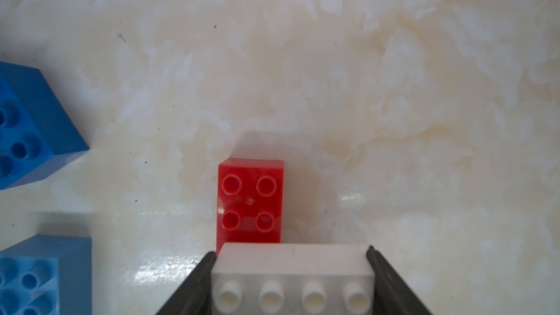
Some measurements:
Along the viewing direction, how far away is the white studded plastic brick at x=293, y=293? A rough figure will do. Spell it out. Eight centimetres
